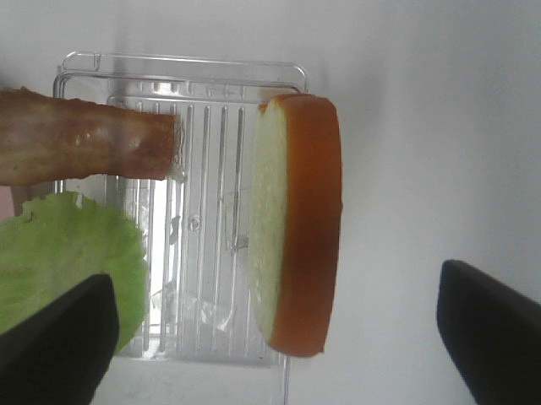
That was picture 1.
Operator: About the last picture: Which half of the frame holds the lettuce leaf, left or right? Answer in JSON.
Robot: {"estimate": "left"}
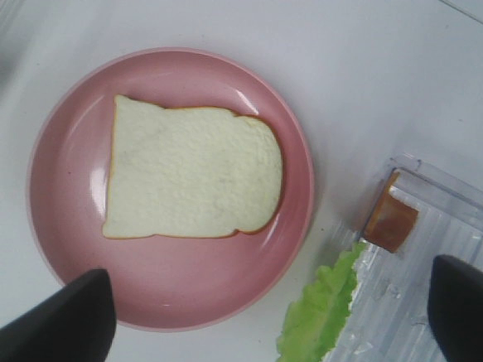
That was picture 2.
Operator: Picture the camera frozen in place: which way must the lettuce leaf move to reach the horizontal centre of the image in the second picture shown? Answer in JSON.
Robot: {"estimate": "left"}
